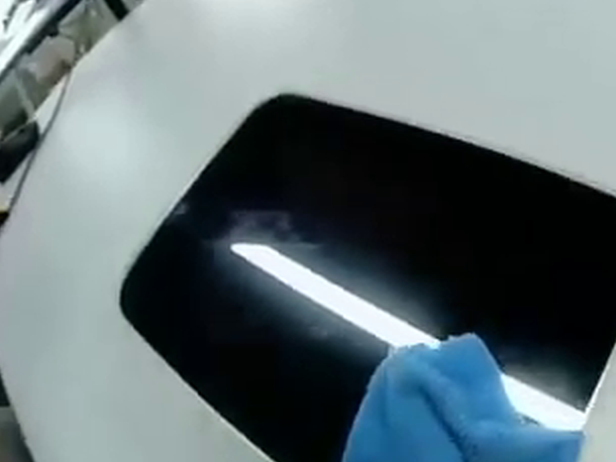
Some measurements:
between point (473, 83) and the blue cleaning cloth seen at (445, 418) which is further from camera
[A] point (473, 83) [B] the blue cleaning cloth seen at (445, 418)
Answer:
A
Which of point (344, 362) or point (578, 356) is the shorter distance from the camera?
[A] point (578, 356) [B] point (344, 362)
Answer:
A
Can you tell how far point (190, 222) is from the camera?
[A] 56.3cm [B] 36.5cm [C] 23.6cm [D] 87.0cm
Answer:
C
